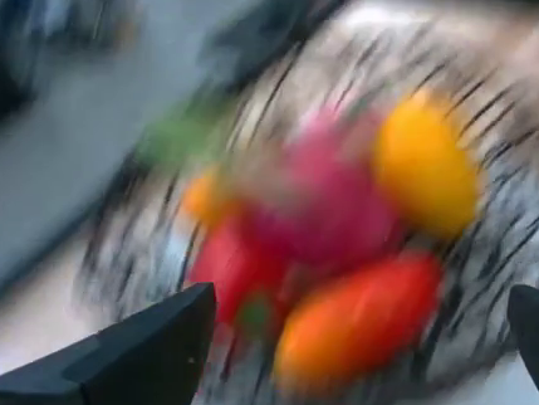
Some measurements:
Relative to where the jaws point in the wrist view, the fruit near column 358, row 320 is 8.0 centimetres down.
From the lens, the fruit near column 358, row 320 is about 24.7 centimetres away.
